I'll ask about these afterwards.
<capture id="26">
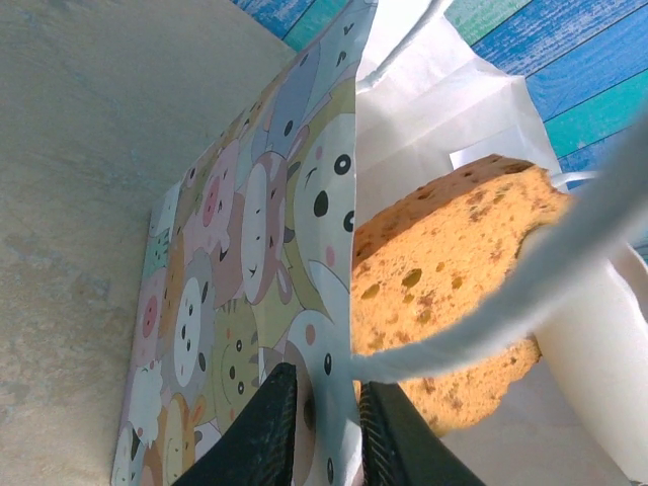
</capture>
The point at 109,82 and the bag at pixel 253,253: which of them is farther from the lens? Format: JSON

{"result": "point at 109,82"}

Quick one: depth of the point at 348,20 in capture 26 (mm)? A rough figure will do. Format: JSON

{"result_mm": 134}

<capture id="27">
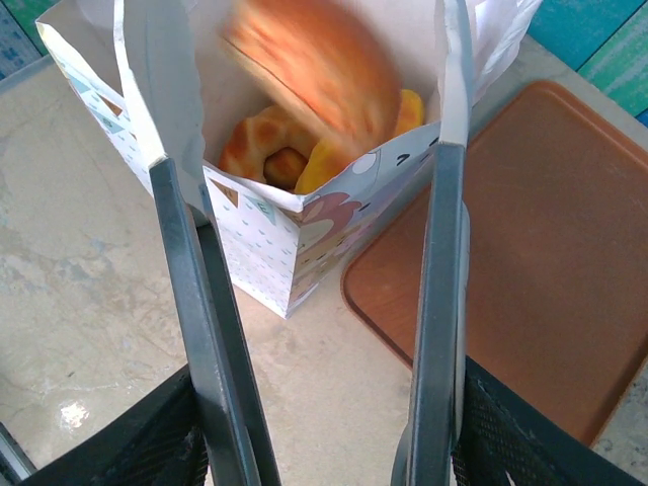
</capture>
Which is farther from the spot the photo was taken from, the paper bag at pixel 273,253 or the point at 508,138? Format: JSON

{"result": "point at 508,138"}

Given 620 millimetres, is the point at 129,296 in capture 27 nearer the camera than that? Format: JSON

{"result": true}

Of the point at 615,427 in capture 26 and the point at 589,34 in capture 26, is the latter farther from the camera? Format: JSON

{"result": true}

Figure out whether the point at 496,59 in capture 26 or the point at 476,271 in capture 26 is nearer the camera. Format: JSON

{"result": "point at 476,271 in capture 26"}

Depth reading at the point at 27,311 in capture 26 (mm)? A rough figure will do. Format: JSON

{"result_mm": 260}

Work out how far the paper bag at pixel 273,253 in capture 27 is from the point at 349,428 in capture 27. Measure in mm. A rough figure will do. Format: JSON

{"result_mm": 227}

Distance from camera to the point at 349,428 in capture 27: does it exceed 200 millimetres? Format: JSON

{"result": true}

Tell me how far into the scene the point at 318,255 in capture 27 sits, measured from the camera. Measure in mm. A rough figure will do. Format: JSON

{"result_mm": 204}

